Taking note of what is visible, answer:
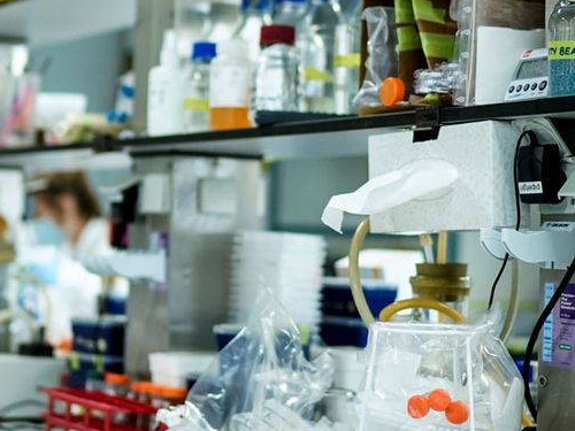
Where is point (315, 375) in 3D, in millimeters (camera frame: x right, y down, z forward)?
(51, 291, 2226)

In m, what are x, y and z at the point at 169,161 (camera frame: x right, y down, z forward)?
(-0.26, -0.12, 2.68)

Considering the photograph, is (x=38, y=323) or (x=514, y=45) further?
(x=38, y=323)

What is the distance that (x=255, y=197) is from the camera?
2.81 m

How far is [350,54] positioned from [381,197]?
1.59 feet

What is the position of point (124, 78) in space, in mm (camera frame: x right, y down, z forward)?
(-397, -334, 2965)

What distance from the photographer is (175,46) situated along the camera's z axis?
2.56 m

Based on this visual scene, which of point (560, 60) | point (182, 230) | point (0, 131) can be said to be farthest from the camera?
point (0, 131)

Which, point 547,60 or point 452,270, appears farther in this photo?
point 452,270

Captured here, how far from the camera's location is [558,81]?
1635mm

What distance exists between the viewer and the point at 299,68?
2.32m

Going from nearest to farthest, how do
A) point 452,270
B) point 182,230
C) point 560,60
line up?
point 560,60
point 452,270
point 182,230

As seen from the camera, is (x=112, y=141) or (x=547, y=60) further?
(x=112, y=141)

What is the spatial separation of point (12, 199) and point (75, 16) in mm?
762

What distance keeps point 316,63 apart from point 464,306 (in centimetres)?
57

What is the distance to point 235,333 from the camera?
244cm

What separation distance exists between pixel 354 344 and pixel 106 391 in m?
0.56

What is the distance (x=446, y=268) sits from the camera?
6.79 ft

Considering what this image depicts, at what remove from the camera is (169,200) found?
2665 millimetres

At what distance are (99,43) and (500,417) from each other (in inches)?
243

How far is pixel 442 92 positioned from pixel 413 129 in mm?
68

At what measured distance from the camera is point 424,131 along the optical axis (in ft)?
5.99

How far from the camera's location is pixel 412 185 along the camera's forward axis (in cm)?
177
